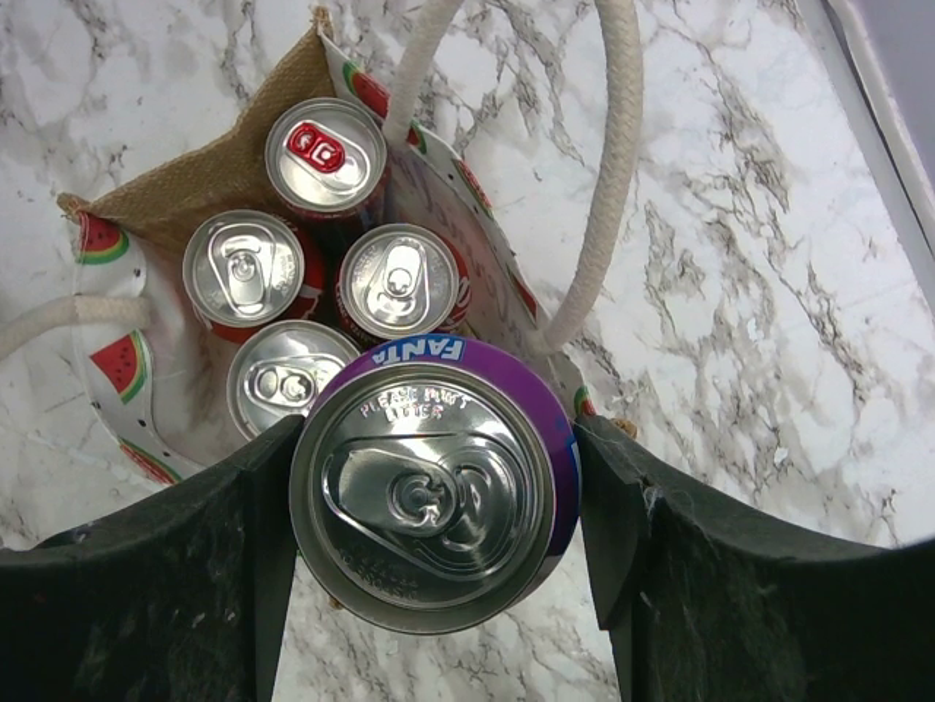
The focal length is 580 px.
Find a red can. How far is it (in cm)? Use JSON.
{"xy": [326, 146], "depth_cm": 24.5}
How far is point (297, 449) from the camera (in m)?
0.116
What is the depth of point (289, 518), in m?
0.118
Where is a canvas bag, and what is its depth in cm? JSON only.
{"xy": [132, 300], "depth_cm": 24.2}
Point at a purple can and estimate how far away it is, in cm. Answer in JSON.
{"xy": [436, 486], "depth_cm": 11.1}
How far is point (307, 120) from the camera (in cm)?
24.5
